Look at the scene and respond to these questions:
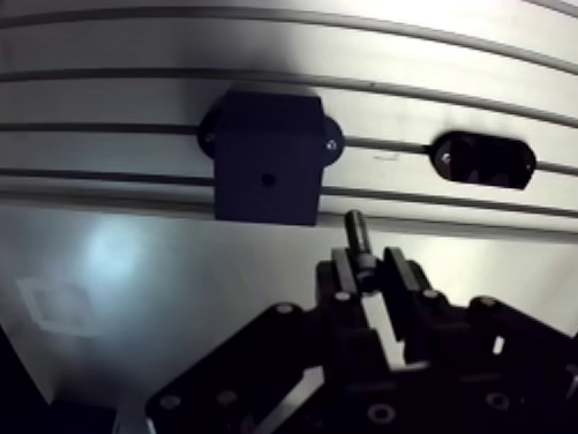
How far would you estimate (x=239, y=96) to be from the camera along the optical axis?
327 millimetres

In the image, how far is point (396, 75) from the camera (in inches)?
12.81

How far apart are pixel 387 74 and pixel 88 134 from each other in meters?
0.256

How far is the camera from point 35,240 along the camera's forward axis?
0.413 metres

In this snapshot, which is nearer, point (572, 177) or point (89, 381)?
point (572, 177)

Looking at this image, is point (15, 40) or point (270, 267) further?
point (270, 267)

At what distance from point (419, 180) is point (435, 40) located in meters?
0.127

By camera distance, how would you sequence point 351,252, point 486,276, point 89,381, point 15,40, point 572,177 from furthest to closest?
point 89,381 > point 486,276 > point 572,177 > point 15,40 > point 351,252

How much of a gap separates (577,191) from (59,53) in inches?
19.74

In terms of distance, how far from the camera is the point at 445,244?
413 millimetres

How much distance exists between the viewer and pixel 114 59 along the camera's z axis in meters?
0.316

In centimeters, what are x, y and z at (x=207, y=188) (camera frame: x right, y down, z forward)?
(-7.3, -2.5, 39.2)

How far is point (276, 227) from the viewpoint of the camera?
15.93 inches

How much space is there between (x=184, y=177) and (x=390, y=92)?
0.193 meters

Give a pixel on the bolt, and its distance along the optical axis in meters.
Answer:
(355, 230), 0.197 meters

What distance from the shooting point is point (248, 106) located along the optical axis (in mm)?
313

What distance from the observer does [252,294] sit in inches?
17.99

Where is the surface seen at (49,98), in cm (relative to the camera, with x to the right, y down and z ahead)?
(-20.7, -10.3, 33.3)
